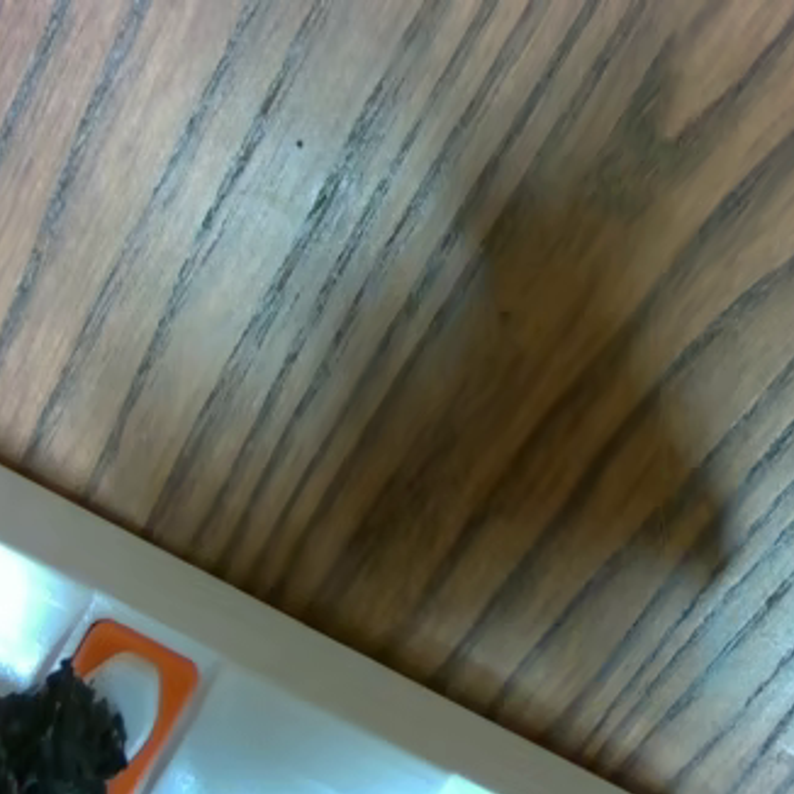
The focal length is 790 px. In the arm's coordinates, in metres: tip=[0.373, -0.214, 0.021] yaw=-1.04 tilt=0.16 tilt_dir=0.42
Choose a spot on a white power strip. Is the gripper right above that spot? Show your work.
White power strip: at (312, 768)
Spot straight below the gripper: (493, 610)
Error right in the picture ~ -0.024 m
Error up in the picture ~ -0.011 m
Picture right, in the arm's axes = (cos(yaw), sin(yaw)) = (cos(-1.04), sin(-1.04)) = (0.506, -0.862)
Picture up, in the arm's axes = (-sin(yaw), cos(yaw)) = (0.862, 0.506)
Move = error right * picture right + error up * picture up = -0.024 * (0.506, -0.862) + (-0.011) * (0.862, 0.506) = (-0.022, 0.015) m
Goal = tip + move = (0.373, -0.214) + (-0.022, 0.015) = (0.351, -0.199) m
Length of the move = sqrt((-0.022)**2 + 0.015**2) = 0.027 m
Lined up (within 0.02 m)? 0.027 >= 0.02, so no
